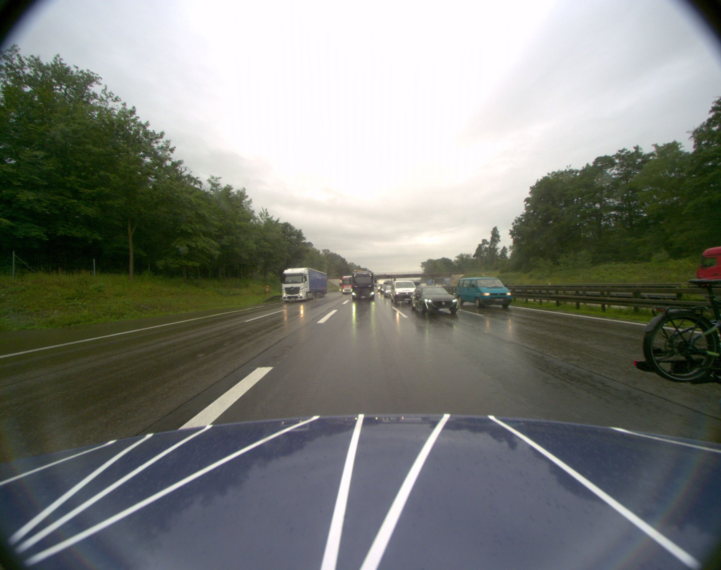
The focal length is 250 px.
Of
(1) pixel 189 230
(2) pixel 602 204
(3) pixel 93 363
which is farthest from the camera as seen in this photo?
(2) pixel 602 204

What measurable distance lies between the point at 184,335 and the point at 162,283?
59.3 ft

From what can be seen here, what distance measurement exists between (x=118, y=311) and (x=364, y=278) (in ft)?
68.3

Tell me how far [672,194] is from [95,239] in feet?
229

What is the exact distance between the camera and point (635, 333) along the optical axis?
111 inches

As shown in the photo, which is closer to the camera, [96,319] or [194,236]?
[96,319]

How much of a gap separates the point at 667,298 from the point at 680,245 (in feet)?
180

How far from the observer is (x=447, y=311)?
40.7 ft

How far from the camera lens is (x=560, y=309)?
13.7 metres

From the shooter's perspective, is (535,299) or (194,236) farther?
(194,236)

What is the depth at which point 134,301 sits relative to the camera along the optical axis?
16.6 meters

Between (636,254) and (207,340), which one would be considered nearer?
(207,340)

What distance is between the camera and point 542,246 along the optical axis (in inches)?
2517

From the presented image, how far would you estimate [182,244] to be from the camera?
74.7ft

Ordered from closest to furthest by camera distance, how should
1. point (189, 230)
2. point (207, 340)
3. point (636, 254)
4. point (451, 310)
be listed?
point (207, 340)
point (451, 310)
point (189, 230)
point (636, 254)

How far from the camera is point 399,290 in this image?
20747 mm

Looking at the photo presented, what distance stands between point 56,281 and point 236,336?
1581 cm

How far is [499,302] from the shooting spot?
588 inches

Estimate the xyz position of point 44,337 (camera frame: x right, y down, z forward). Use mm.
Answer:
(-15228, 2361, 12164)

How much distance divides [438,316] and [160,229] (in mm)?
26130

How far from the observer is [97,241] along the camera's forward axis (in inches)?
806

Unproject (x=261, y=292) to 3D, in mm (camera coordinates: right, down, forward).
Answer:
(-14505, 684, 36392)

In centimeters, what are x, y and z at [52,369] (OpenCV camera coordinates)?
(-713, 188, 585)
